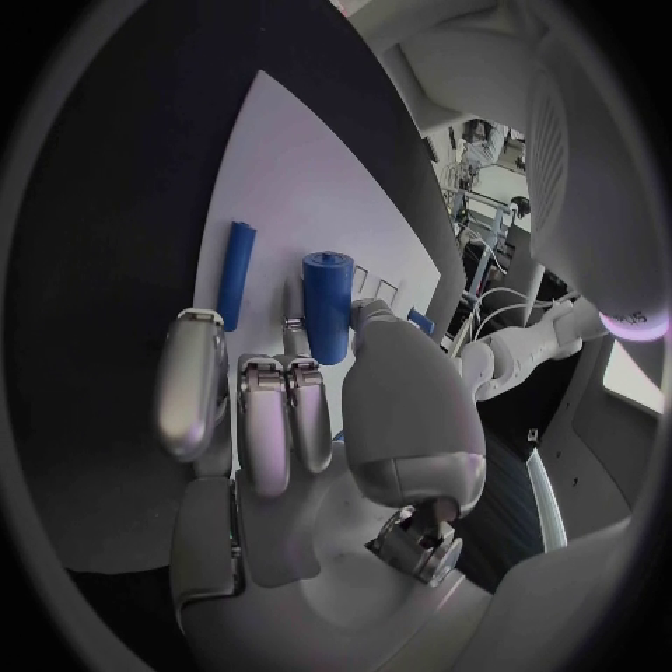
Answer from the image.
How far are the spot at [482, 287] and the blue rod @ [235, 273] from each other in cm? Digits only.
167.6
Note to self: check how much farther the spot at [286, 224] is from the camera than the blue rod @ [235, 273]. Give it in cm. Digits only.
2.2
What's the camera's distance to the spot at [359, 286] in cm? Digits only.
16.8
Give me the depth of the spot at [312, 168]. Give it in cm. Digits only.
10.6
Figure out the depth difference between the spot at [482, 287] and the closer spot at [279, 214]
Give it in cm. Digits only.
108.6
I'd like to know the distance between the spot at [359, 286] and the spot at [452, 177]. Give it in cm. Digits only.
237.7
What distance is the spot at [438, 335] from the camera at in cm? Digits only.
54.4
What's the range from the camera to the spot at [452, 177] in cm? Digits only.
157.6
